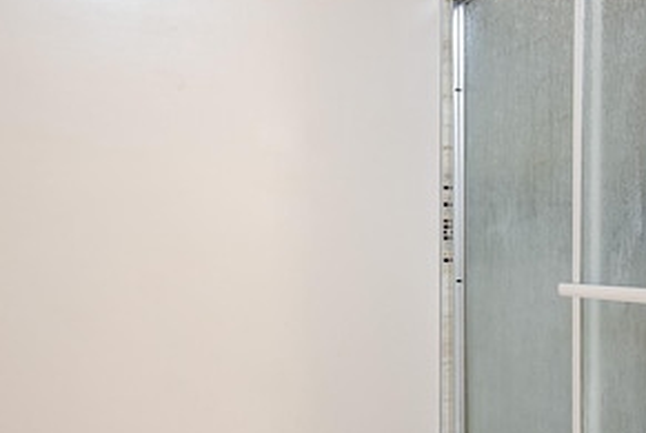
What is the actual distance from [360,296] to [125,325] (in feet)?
2.02

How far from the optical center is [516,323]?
156 centimetres

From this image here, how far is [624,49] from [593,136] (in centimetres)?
19

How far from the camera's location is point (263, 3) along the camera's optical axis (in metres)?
1.71

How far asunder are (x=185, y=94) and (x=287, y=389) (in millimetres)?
822

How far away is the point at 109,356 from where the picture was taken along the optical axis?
1551mm

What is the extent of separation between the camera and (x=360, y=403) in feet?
5.64

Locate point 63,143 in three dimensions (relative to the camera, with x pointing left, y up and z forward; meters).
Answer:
(0.59, 0.16, 1.55)

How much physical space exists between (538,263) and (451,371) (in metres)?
0.51

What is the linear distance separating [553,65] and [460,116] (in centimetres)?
42

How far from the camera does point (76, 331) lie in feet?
5.04

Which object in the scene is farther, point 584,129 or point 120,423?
point 120,423

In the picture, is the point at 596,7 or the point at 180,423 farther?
the point at 180,423

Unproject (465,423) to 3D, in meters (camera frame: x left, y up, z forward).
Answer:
(-0.45, -0.64, 1.77)

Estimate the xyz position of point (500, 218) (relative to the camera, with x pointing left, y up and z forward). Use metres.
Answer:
(-0.51, -0.01, 1.64)

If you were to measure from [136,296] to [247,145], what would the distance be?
48 centimetres

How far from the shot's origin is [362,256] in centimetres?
175

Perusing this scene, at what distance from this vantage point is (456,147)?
1.83 metres

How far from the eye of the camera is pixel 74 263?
154cm

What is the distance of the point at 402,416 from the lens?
1.75 meters

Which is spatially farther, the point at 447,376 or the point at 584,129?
the point at 447,376
